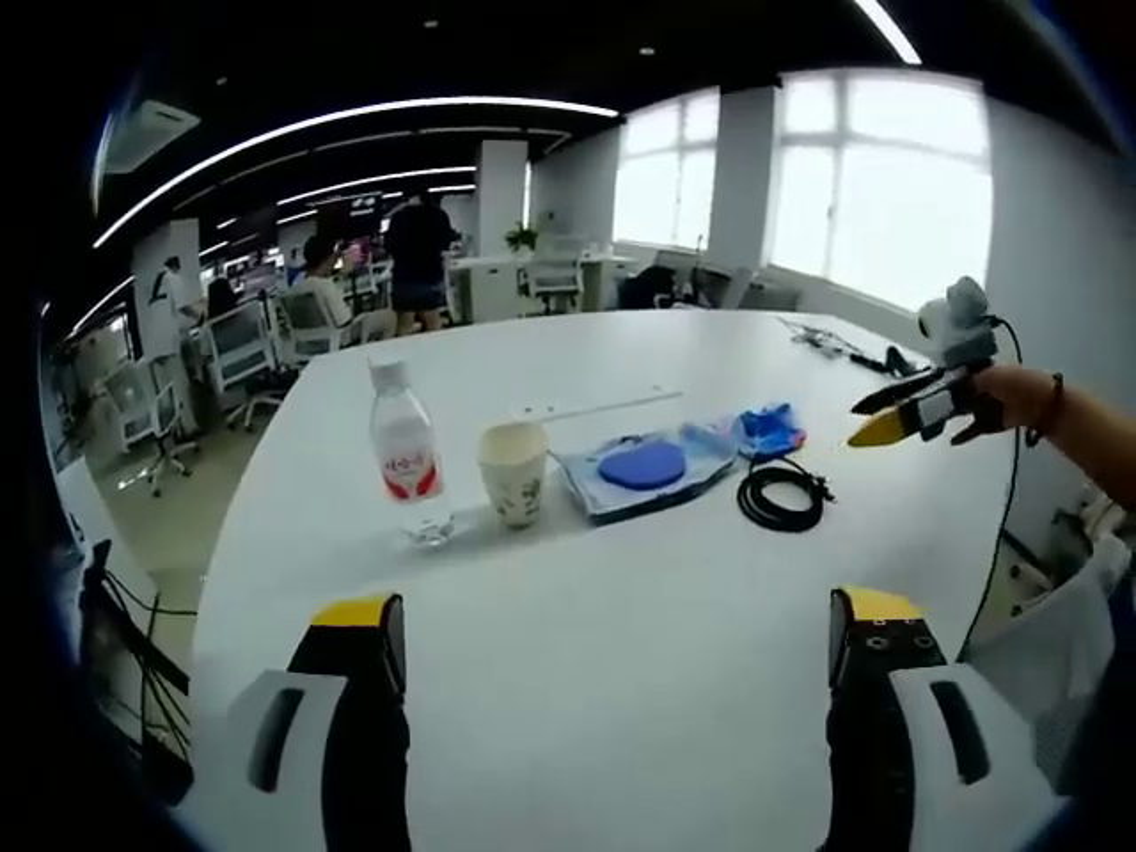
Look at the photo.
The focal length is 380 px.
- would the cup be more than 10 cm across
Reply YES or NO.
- NO
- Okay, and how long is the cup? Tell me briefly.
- Maybe 10 cm.
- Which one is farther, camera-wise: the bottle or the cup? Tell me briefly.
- I think the cup.
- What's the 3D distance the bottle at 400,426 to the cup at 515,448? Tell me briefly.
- That's roughly 13 cm.
